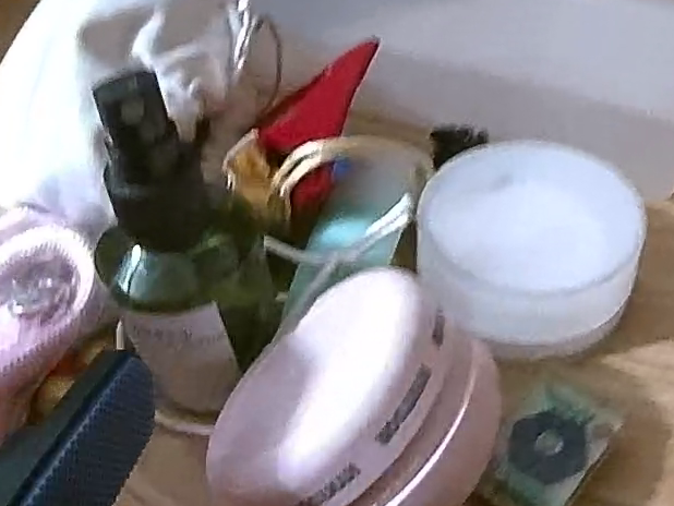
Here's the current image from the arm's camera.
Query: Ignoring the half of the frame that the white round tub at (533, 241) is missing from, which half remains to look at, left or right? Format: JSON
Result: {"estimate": "right"}
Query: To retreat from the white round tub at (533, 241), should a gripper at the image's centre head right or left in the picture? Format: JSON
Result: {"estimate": "left"}
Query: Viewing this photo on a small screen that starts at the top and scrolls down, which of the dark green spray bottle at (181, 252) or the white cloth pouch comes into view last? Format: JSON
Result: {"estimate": "the dark green spray bottle"}
